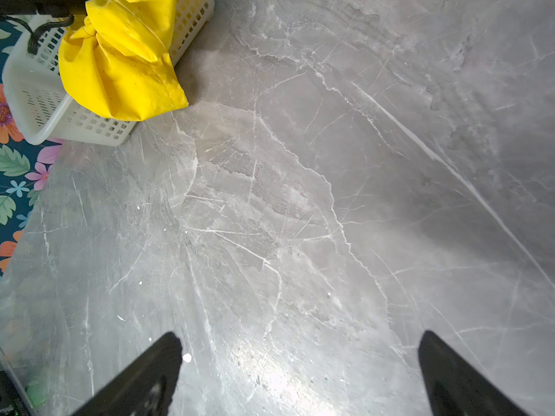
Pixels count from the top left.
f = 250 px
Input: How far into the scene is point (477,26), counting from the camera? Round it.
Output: 22 cm.
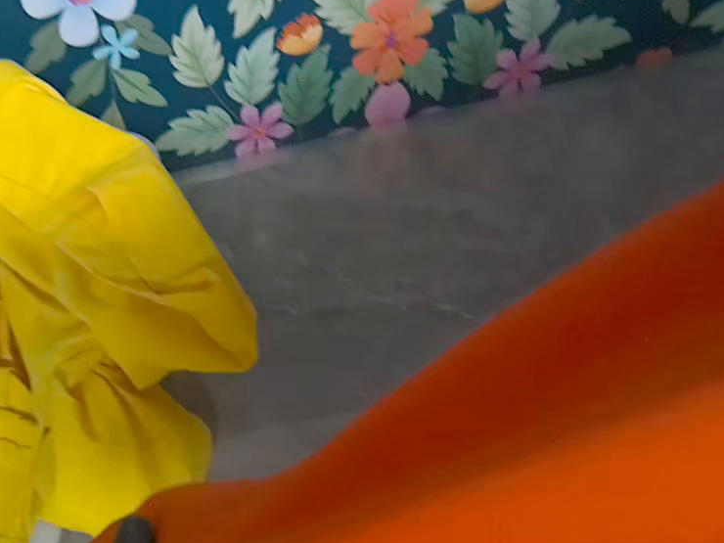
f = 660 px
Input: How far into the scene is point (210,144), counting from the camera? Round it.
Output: 60 cm.
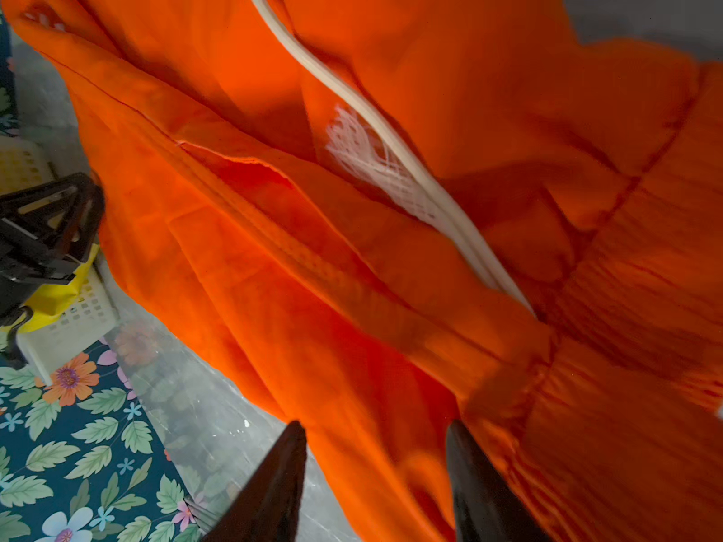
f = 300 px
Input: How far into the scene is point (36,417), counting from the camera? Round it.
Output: 62 cm.
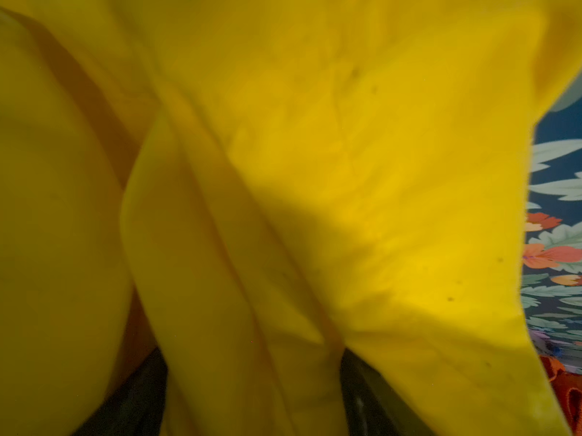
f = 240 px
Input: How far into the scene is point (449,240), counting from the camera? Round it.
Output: 8 cm.
